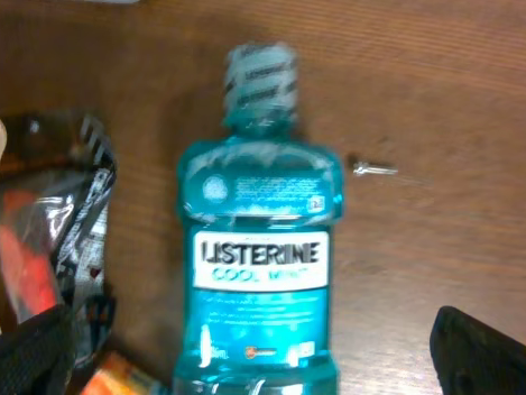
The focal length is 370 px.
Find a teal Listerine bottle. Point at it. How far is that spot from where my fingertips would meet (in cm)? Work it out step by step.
Where the fingertips would meet: pixel (250, 325), depth: about 9.5 cm
Teal Listerine bottle: pixel (260, 198), depth: about 15.0 cm
Forward = object depth - fingertip depth = 15.0 - 9.5 = 5.5 cm
Right of the fingertips: about 0.4 cm
Down from the fingertips: about -3.2 cm
Total distance = sqrt(forward^2 + right^2 + down^2) = sqrt(5.5^2 + 0.4^2 + (-3.2)^2) = 6.4 cm
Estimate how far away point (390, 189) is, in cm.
19.5
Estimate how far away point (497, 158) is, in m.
0.196
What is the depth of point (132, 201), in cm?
18.9
